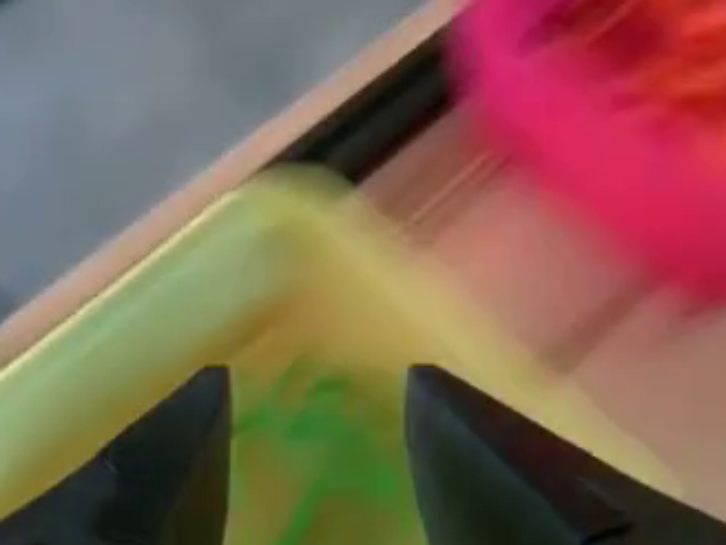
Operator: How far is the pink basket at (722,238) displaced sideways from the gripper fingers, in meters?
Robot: right 0.111 m
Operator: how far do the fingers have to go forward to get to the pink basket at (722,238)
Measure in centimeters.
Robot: 8.4 cm
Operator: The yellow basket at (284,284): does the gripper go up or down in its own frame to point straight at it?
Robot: down
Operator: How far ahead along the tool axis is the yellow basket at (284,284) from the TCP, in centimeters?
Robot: 11.0 cm
